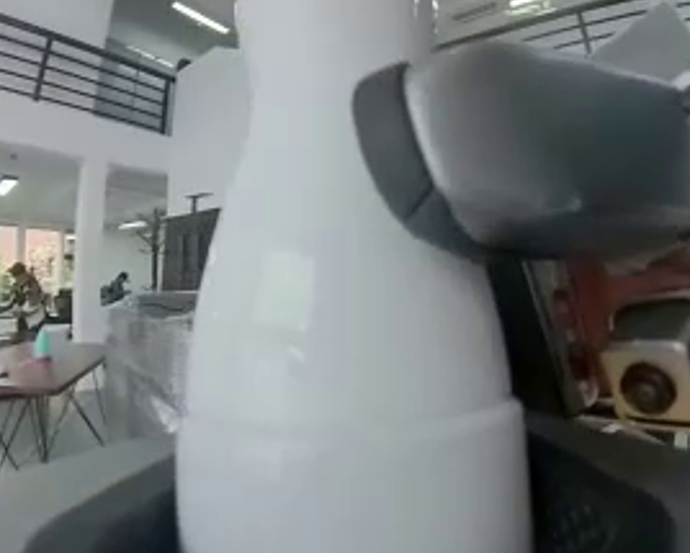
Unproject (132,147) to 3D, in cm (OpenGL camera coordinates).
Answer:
(-312.2, 181.4, -503.1)

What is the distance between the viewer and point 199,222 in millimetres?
4021

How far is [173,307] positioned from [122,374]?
463mm

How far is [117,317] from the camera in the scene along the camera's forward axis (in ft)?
5.837

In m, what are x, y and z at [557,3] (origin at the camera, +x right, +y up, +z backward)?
(4.667, 5.784, -6.484)

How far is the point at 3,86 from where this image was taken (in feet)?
11.845

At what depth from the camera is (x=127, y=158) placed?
196.47 inches

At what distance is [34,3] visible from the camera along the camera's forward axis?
3.701m

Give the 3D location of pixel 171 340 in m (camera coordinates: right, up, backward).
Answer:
(-0.750, -0.292, -1.612)

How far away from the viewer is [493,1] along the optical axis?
22.029 ft

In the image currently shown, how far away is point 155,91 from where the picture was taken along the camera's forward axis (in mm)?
5582

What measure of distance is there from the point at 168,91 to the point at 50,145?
221.8 centimetres

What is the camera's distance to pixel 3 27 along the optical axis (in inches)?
134.41

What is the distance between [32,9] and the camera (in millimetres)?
3686
